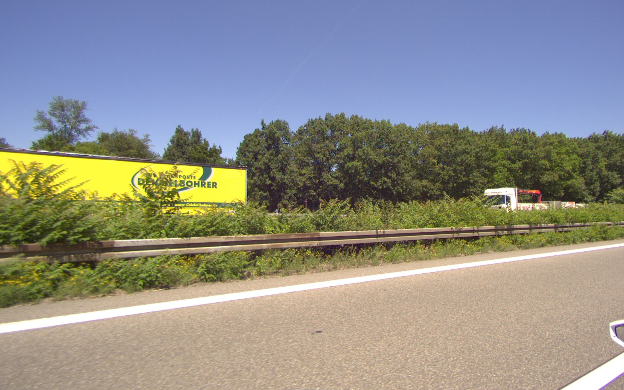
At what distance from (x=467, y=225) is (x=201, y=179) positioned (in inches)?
544

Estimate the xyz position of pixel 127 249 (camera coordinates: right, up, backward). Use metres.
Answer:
(-3.18, -0.85, -5.45)

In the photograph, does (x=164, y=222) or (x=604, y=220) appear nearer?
(x=164, y=222)

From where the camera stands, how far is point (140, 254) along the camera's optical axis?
558 centimetres

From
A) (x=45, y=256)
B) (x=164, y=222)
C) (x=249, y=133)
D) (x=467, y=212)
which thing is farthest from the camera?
(x=249, y=133)

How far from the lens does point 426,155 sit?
6094cm

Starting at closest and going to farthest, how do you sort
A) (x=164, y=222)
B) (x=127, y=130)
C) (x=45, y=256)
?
(x=45, y=256) < (x=164, y=222) < (x=127, y=130)

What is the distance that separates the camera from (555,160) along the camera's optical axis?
220ft

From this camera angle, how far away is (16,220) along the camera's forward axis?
16.2 ft

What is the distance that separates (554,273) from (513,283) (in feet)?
5.48

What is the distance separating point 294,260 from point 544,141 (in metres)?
82.2

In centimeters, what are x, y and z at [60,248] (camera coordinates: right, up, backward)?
(-398, -77, -501)

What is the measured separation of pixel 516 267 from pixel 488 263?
0.56m

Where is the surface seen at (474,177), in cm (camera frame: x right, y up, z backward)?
(3005, 354, -6026)

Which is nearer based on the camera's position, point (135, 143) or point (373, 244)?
point (373, 244)

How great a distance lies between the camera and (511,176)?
6921cm

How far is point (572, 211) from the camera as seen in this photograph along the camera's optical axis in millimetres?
14184

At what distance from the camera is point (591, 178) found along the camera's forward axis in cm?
7446

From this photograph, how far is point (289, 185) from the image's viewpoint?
5686cm

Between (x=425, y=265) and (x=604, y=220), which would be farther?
(x=604, y=220)

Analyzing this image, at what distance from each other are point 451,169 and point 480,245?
5469 cm

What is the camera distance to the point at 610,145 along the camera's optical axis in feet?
248

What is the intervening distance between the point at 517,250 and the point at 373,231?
4.83 metres
